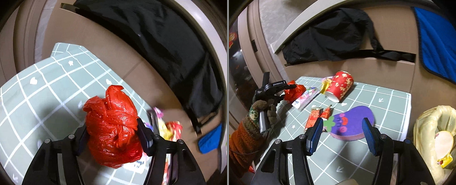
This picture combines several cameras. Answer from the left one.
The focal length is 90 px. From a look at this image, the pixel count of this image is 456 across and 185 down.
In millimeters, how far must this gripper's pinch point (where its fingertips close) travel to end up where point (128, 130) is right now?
44

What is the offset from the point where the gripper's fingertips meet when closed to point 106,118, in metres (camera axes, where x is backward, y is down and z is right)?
(0.043, -0.012, -0.008)

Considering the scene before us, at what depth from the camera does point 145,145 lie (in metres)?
0.071

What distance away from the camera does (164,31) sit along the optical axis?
127 mm

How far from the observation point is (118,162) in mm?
76

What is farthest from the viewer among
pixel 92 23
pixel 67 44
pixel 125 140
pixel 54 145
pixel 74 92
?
pixel 67 44

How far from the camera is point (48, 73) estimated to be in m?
0.122

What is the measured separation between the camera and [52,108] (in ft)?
0.341

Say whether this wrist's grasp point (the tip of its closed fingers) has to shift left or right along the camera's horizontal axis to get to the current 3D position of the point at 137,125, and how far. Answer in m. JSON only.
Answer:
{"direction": "right", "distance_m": 0.028}

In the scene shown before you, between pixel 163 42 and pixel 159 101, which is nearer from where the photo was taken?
pixel 163 42

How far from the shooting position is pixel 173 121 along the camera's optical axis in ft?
0.820

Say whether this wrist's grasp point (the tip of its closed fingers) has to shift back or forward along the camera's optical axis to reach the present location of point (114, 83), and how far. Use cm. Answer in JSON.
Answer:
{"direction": "forward", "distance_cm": 8.2}

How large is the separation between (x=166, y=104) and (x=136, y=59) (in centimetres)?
16.2

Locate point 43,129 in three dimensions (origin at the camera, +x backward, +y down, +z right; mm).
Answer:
(-81, 44, -93)

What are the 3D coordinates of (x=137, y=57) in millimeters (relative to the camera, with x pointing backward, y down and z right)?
(-206, -99, 61)

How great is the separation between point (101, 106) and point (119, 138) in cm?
4.0

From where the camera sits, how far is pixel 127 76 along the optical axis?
0.801 feet

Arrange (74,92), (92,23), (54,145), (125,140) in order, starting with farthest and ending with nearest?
(92,23) > (74,92) > (125,140) > (54,145)

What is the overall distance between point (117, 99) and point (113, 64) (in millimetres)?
170

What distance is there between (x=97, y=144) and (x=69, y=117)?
0.061 meters

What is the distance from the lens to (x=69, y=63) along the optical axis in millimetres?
165

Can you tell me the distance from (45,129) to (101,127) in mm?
79

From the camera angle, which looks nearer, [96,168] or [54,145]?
[54,145]

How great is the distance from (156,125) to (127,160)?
161 mm

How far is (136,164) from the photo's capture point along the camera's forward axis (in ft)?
0.339

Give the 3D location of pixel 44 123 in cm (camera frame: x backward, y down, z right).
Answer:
(-8.6, 3.7, -9.4)

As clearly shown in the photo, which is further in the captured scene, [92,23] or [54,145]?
[92,23]
